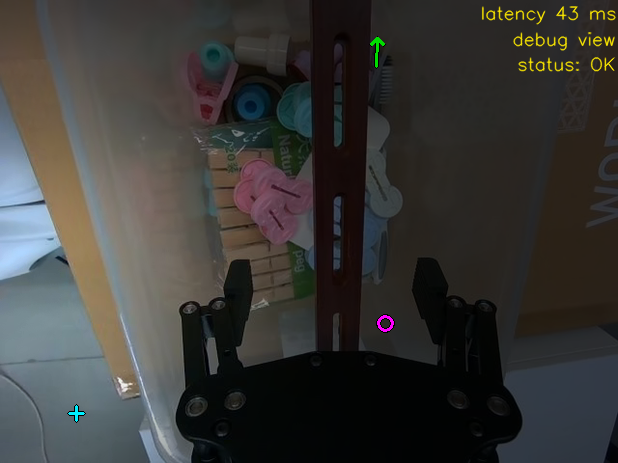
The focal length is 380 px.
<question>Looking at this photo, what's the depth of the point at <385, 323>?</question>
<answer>12.5 inches</answer>
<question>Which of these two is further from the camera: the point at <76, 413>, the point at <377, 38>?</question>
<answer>the point at <76, 413></answer>
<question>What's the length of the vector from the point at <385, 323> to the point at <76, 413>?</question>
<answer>41.5 inches</answer>
